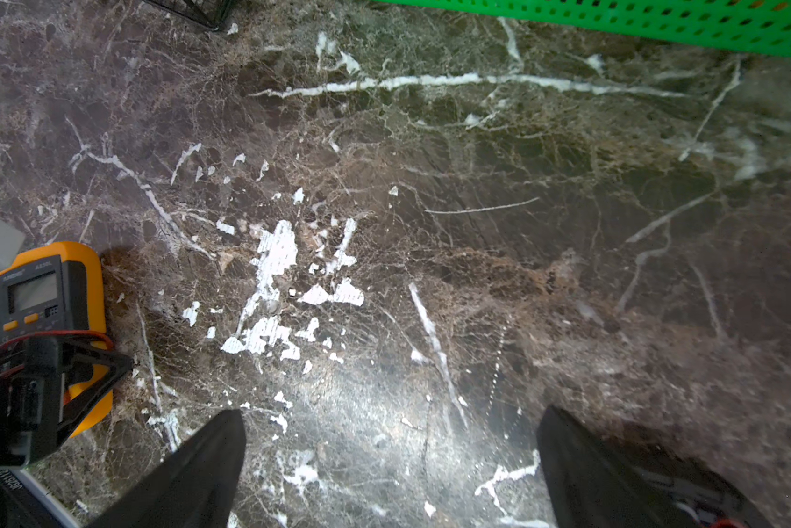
Before approaching the green basket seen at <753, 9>, how far must I move horizontally and vertically to be lined up?
A. left by 15.1 cm; up by 11.3 cm B. right by 15.1 cm; up by 11.3 cm C. left by 15.1 cm; down by 11.3 cm D. right by 15.1 cm; down by 11.3 cm
B
how much to nudge the hand left or right for the yellow multimeter seen at <46, 295>
A. left by 27.4 cm B. right by 27.4 cm
A
How much farther forward along the tool axis is the green basket than the fingertips?
A. 6.6 cm B. 9.8 cm
B
Forward distance along the approach axis, fingertips to the yellow multimeter seen at <46, 295>?
A. 4.2 cm B. 26.1 cm C. 7.8 cm D. 14.2 cm
D
